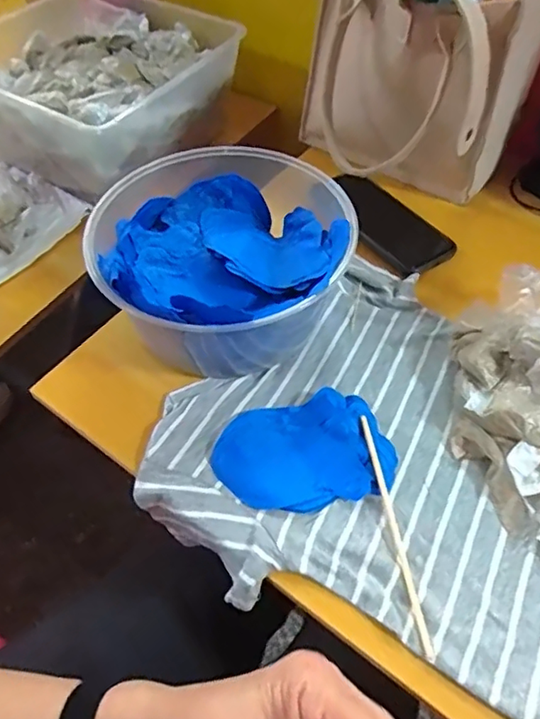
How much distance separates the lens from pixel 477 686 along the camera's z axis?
36.4 cm

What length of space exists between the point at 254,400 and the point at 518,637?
0.245 metres

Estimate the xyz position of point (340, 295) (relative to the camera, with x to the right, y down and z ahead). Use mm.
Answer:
(68, -64, 547)

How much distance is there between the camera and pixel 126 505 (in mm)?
965

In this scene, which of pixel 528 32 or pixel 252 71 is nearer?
pixel 528 32

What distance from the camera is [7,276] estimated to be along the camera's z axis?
2.040ft

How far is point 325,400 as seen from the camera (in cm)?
46.6

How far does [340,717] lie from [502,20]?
20.79 inches

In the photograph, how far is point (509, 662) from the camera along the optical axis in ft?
1.230

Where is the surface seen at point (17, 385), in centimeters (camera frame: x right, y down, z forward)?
(-47.0, 4.7, 102.1)

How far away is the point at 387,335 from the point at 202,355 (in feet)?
0.572

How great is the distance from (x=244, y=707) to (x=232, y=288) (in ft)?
1.037

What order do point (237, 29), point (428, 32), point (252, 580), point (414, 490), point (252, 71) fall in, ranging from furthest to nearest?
point (252, 71)
point (237, 29)
point (428, 32)
point (414, 490)
point (252, 580)

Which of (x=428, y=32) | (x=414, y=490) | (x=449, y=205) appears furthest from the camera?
(x=449, y=205)

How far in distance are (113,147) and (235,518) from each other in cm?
42.2

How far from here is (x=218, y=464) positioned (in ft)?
1.442

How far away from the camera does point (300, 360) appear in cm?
50.2

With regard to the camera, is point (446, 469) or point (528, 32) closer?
point (446, 469)

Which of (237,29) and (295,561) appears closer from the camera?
(295,561)

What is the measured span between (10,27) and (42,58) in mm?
53

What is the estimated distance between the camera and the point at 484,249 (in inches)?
23.62

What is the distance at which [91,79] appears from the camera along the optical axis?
703mm

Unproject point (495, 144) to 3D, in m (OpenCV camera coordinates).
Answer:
(0.249, -0.239, 0.611)
